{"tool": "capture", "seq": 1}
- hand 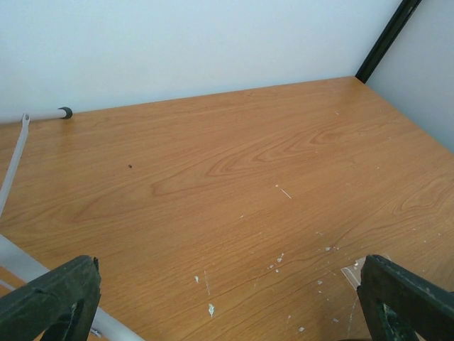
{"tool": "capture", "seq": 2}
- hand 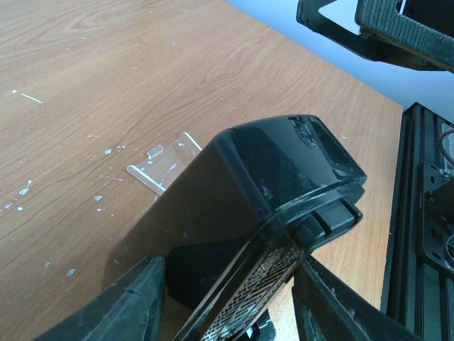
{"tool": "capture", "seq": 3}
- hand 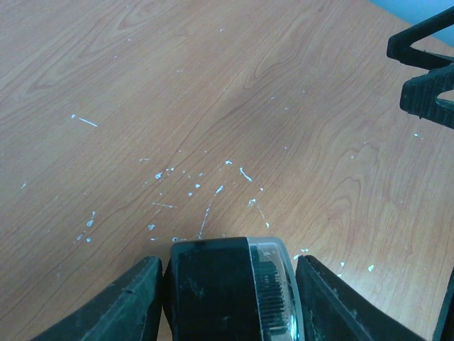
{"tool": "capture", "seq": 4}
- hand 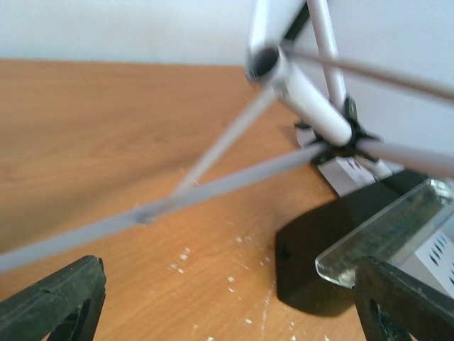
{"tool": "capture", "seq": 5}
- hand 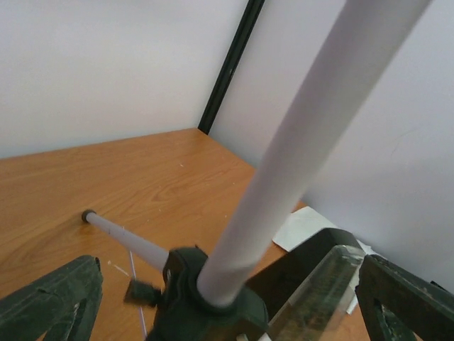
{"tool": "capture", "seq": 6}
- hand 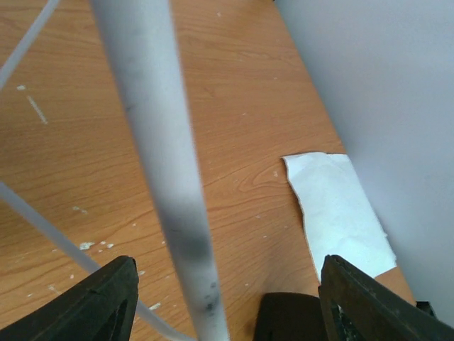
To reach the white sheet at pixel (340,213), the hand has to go right.
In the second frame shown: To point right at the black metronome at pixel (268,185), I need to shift 0.8 cm to the right and 4.4 cm up.
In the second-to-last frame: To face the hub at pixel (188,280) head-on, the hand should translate 1.8 cm to the left and 2.8 cm down.
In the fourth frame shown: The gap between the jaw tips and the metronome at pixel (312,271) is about 23.5 cm.
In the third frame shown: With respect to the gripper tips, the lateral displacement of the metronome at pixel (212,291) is 0.5 cm to the left.
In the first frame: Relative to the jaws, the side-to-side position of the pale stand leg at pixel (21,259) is 23.0 cm to the left.
